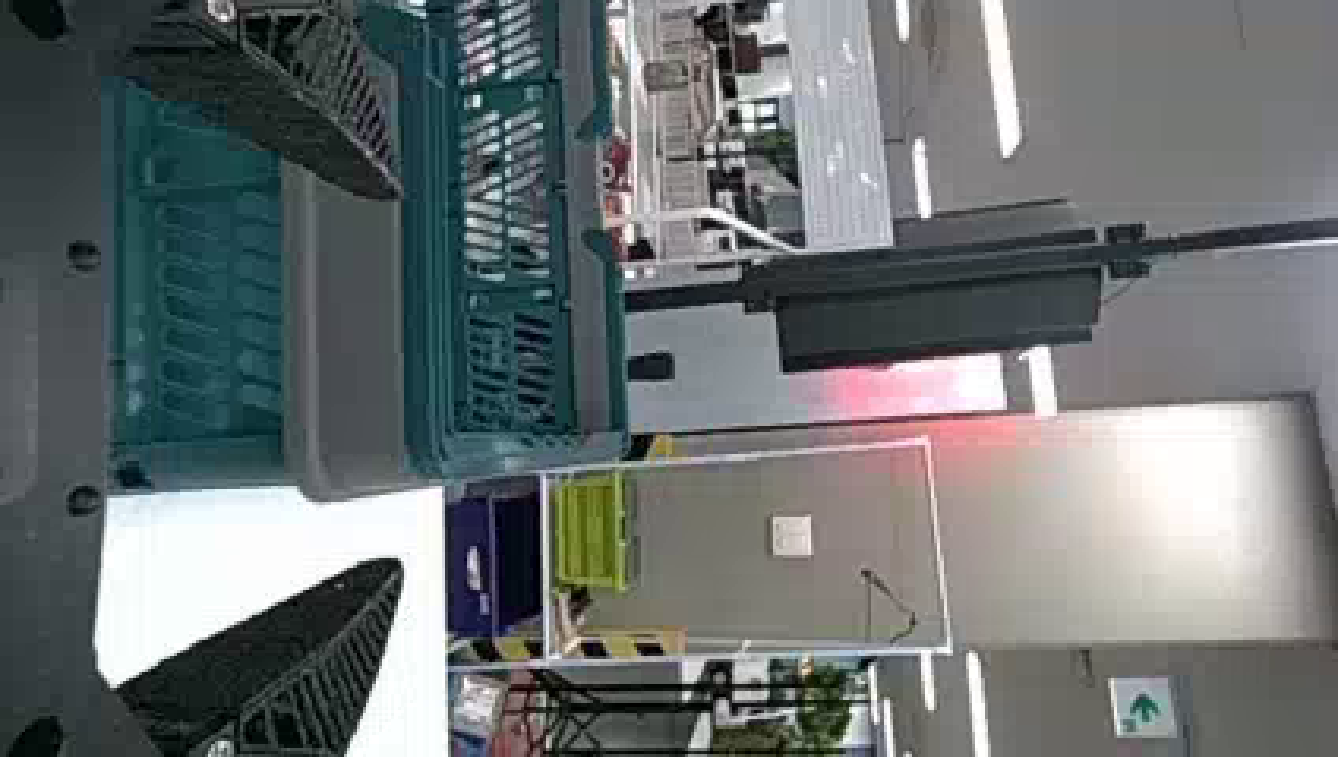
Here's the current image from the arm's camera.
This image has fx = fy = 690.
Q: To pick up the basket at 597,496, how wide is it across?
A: 0.8 ft
